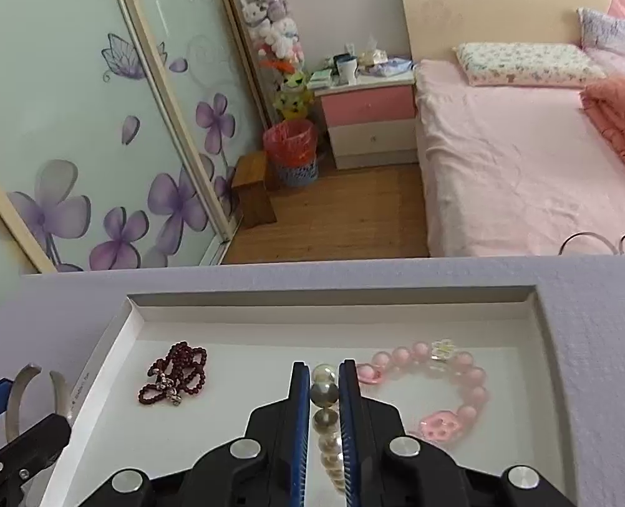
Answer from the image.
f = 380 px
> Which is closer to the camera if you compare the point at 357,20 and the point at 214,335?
point at 214,335
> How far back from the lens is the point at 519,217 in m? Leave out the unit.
0.76
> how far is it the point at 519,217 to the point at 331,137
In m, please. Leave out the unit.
1.25
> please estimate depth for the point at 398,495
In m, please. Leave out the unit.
0.06
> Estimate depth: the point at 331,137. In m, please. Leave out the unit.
1.85
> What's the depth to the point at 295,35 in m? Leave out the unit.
1.74
